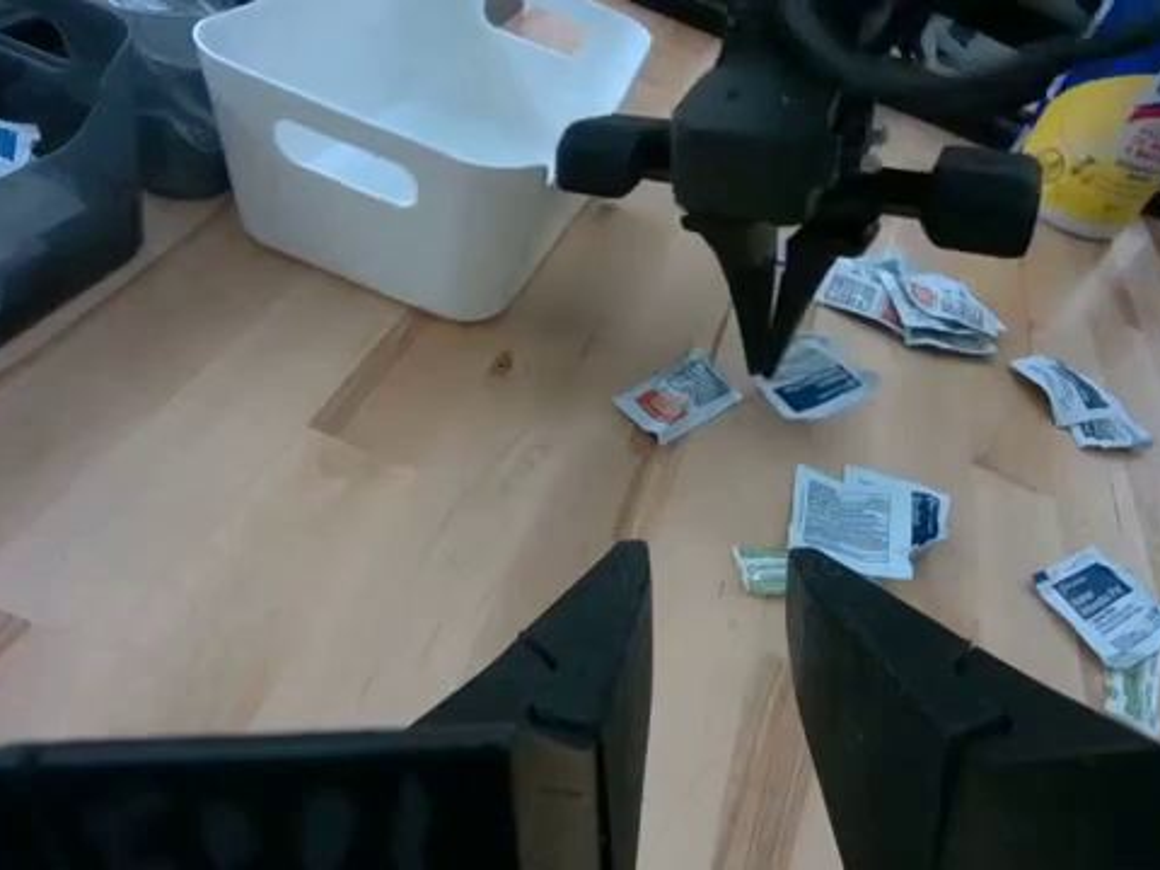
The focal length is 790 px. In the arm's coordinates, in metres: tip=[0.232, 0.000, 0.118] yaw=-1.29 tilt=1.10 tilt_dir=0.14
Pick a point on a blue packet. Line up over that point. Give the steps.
Blue packet: pixel (820, 383)
Going straight down, the gripper lands at: (549, 865)
Error right in the image ~ 0.117 m
Error up in the image ~ 0.229 m
Image right, in the arm's axes = (cos(yaw), sin(yaw)) = (cos(-1.29), sin(-1.29)) = (0.277, -0.961)
Image up, in the arm's axes = (-sin(yaw), cos(yaw)) = (0.961, 0.277)
Move = error right * image right + error up * image up = 0.117 * (0.277, -0.961) + 0.229 * (0.961, 0.277) = (0.252, -0.049) m
New position = tip + move = (0.232, 0.000) + (0.252, -0.049) = (0.484, -0.049) m
Length of the move = sqrt(0.252**2 + (-0.049)**2) = 0.257 m
Lined up to begin with (within 0.02 m)? 0.257 >= 0.02, so no
